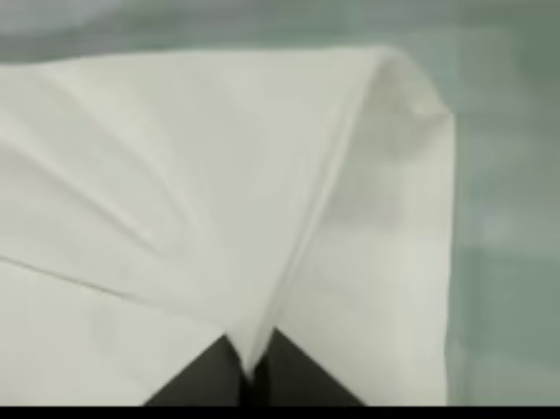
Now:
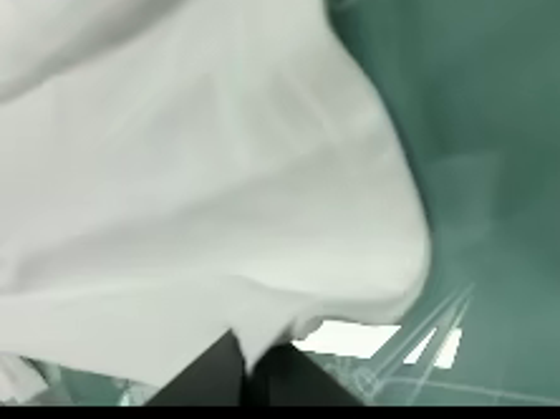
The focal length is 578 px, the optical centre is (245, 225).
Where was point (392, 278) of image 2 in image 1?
out of view
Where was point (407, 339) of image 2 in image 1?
out of view
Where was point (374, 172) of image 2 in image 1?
out of view
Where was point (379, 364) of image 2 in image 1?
out of view
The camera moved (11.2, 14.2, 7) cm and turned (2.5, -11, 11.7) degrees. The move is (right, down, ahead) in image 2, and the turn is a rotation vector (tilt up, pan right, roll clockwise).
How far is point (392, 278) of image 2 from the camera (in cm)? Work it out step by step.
In image 1: out of view, so can't triangulate
Estimated depth ≈ 19.2 cm
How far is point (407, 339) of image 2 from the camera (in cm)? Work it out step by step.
In image 1: out of view, so can't triangulate
Estimated depth ≈ 19.9 cm
